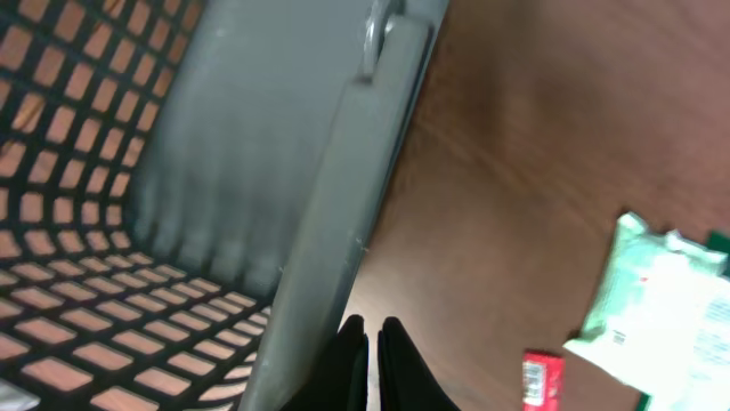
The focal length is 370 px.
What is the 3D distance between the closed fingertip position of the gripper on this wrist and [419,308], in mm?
266

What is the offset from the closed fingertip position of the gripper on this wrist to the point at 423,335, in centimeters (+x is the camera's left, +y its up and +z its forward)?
(-5.3, -8.7, 24.9)

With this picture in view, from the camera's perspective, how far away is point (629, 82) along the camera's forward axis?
0.354 m

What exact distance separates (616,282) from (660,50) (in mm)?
230

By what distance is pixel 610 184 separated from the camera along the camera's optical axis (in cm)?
34.3

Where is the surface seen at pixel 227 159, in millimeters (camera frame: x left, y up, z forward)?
(136, 45, 361)

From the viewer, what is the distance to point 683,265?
302mm

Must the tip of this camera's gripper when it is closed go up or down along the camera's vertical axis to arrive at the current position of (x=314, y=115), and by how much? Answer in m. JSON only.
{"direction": "up", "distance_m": 0.120}

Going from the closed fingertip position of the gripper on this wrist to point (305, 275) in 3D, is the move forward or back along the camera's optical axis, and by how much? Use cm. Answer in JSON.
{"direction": "back", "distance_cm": 1.8}

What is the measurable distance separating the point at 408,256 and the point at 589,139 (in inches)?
8.06

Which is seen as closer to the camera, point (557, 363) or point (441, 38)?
point (557, 363)

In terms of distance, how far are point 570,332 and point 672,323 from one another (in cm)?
7.8

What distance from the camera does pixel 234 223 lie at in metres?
0.351

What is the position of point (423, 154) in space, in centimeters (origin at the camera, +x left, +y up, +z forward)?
(-5.6, 5.1, 36.9)

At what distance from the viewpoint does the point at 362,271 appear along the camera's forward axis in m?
0.361

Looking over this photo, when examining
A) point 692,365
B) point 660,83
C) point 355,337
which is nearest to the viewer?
point 355,337

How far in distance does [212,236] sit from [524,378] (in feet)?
1.017

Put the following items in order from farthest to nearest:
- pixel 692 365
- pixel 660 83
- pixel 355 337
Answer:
pixel 660 83 > pixel 692 365 > pixel 355 337

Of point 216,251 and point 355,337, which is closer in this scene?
point 355,337

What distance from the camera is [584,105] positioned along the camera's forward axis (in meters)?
0.356

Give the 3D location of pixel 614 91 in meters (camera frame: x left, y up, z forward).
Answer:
(-0.238, 0.110, 0.355)

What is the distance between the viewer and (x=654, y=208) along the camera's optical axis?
335 millimetres

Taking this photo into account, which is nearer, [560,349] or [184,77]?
[560,349]

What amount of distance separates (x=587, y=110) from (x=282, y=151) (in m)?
0.298

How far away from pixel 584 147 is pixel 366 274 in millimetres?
241

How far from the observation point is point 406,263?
1.168 feet

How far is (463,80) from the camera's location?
1.229 feet
